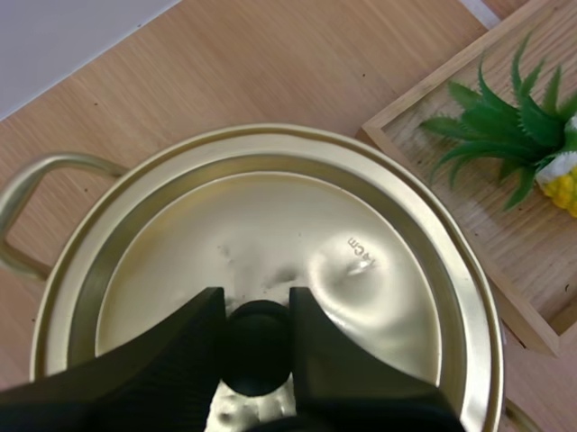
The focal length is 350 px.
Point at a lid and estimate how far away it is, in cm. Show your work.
Pixel: (259, 211)
Endpoints: (70, 239), (489, 292)
Span in pixels = √((489 - 70)² + (292 - 239)²) = 422 px
Actual span ≈ 16.2 cm
Distance = focal length · actual span / span in pixels = 350 · 16.2 / 422 = 13.4 cm
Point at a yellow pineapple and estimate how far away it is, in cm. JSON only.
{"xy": [532, 137], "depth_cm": 16.2}
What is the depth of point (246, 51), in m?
0.23
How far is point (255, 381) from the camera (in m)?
0.10
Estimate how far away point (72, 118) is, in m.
0.22
